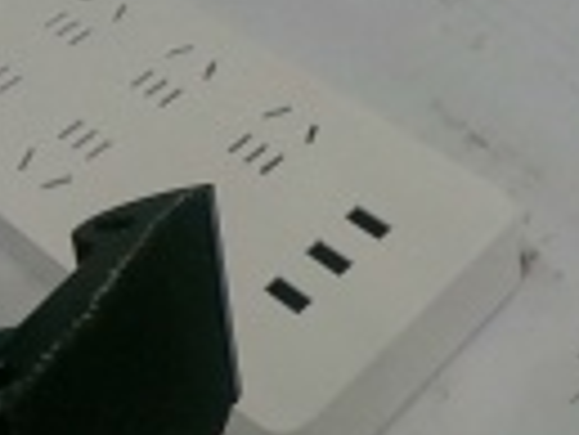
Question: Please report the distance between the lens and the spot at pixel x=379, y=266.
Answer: 9.4 in

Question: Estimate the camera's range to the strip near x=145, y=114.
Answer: 11.4 in

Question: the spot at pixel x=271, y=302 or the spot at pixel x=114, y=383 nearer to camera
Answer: the spot at pixel x=114, y=383

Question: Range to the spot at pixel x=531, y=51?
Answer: 12.6 in

